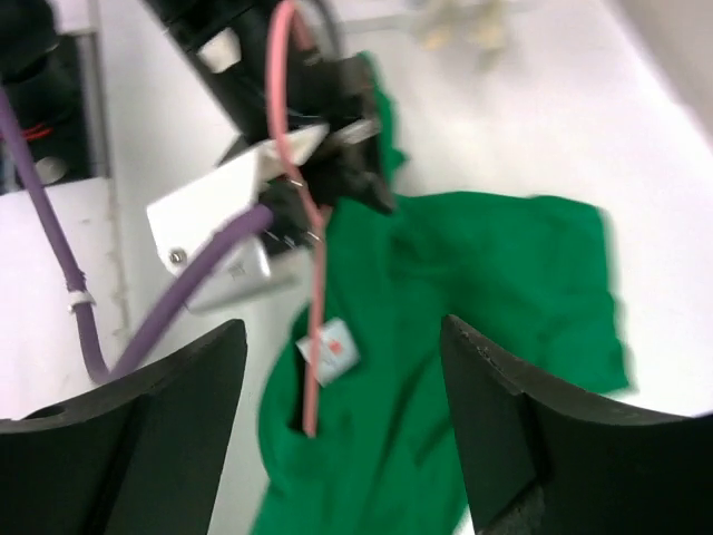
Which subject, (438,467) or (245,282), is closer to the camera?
(245,282)

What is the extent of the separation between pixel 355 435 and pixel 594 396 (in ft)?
0.934

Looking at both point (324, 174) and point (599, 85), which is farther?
point (599, 85)

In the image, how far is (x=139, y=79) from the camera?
19.34 inches

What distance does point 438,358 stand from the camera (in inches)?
15.58

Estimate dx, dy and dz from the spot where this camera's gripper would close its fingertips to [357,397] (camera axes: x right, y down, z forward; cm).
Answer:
(0.4, 8.3, 20.7)

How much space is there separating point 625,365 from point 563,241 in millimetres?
129

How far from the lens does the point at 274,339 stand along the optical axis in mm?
405

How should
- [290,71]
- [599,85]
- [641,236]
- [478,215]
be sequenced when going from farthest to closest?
[599,85] > [641,236] > [478,215] > [290,71]

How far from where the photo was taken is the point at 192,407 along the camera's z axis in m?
0.100

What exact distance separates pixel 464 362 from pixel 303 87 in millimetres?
135

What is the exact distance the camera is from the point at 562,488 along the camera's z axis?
0.062 meters

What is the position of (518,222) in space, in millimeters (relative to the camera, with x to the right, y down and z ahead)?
(161, -49, 443)

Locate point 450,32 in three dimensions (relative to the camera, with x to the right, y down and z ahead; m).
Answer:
(0.120, -0.311, 0.572)

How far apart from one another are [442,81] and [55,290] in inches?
18.76

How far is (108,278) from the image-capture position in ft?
1.333

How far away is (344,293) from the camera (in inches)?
15.13

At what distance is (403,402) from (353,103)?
0.269m

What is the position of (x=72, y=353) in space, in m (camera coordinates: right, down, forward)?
(-0.248, 0.072, 0.378)

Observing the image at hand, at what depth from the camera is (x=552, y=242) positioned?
428 millimetres

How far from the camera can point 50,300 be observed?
39.3 cm

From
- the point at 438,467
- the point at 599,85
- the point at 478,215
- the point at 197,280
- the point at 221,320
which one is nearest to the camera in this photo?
the point at 197,280

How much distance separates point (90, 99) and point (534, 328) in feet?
1.680

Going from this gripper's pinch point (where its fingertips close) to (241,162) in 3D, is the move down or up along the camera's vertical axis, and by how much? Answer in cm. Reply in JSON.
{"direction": "up", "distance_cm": 5.5}

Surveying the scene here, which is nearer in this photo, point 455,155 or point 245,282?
point 245,282

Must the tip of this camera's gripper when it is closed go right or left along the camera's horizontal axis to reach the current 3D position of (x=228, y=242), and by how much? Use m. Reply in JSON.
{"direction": "left", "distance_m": 0.034}

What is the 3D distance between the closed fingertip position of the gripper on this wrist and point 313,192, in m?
0.073
